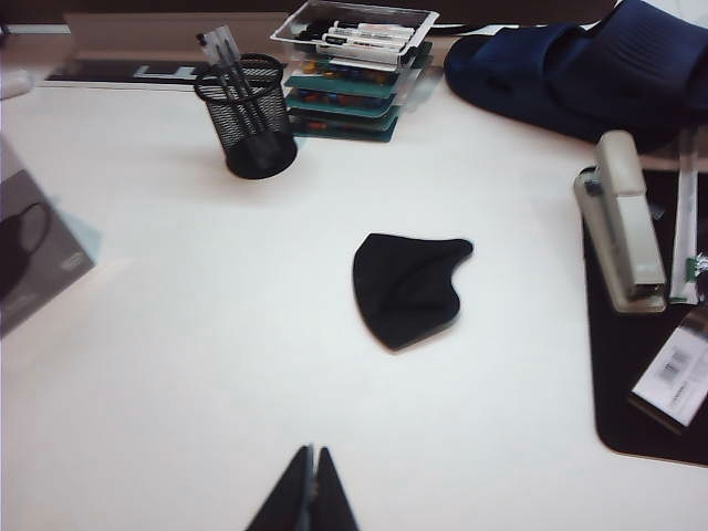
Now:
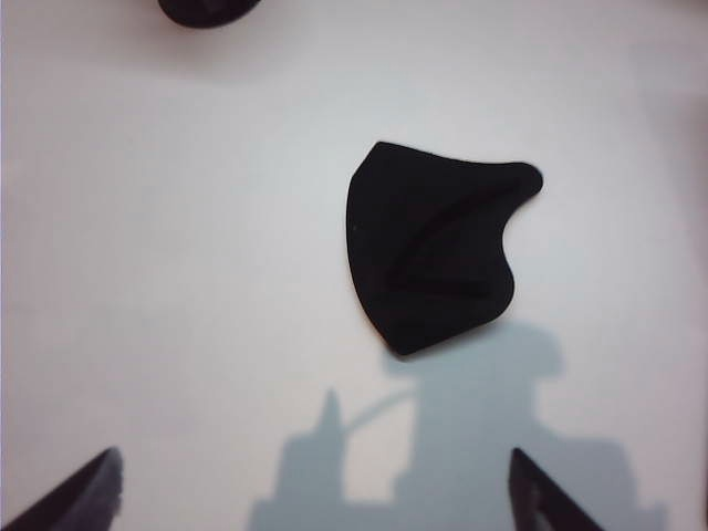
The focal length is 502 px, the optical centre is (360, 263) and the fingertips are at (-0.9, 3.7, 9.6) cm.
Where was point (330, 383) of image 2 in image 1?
[349, 365]
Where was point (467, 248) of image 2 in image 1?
[429, 284]
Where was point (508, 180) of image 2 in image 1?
[451, 248]
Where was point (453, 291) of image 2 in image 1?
[422, 308]
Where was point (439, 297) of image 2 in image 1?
[414, 311]
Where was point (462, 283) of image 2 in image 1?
[428, 303]
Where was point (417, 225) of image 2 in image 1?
[397, 275]
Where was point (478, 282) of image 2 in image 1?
[436, 302]
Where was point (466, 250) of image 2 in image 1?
[428, 285]
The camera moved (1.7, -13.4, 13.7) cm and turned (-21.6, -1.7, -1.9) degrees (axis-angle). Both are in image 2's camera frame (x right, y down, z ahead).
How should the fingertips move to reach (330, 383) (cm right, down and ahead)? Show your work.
Match in image 1: (349, 365)
Lens distortion: small
Corrected for the turn = (349, 365) rotated by (21.6, 1.7, 1.9) degrees = (364, 173)
Shift in y = 173 - 383 = -210 px
Pixels from centre = 173 - 263 = -90 px
Depth = (focal length * move down - pixels from centre * move ahead) / shift = (502 * (-13.4) - (-90) * 13.7) / (-210) = (-6726.8 - (-1233)) / (-210) = -5493.8 / (-210) = 26.2 cm
Right of the camera = (x - centre x) * depth / focal length = (330 - 360) * 26.2 / 502 = -1.6 cm
Down from the camera = (y - centre y) * depth / focal length = (383 - 263) * 26.2 / 502 = 6.3 cm
Offset = (right, down, depth) - fingertips = (-1.6, 6.3, 26.2) - (-0.9, 3.7, 9.6) = (-0.7, 2.6, 16.6) cm
Between the fingers? no
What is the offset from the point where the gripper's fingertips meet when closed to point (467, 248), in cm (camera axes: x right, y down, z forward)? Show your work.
Match in image 1: (429, 284)
Lens distortion: small
Corrected for the turn = (429, 284) rotated by (21.6, 1.7, 1.9) degrees = (451, 91)
Shift in y = 91 - 248 = -157 px
Pixels from centre = 91 - 263 = -172 px
Depth = (focal length * move down - pixels from centre * move ahead) / shift = (502 * (-13.4) - (-172) * 13.7) / (-157) = (-6726.8 - (-2356.4)) / (-157) = -4370.4 / (-157) = 27.8 cm
Right of the camera = (x - centre x) * depth / focal length = (467 - 360) * 27.8 / 502 = 5.9 cm
Down from the camera = (y - centre y) * depth / focal length = (248 - 263) * 27.8 / 502 = -0.8 cm
Offset = (right, down, depth) - fingertips = (5.9, -0.8, 27.8) - (-0.9, 3.7, 9.6) = (6.8, -4.5, 18.2) cm
Between the fingers? no
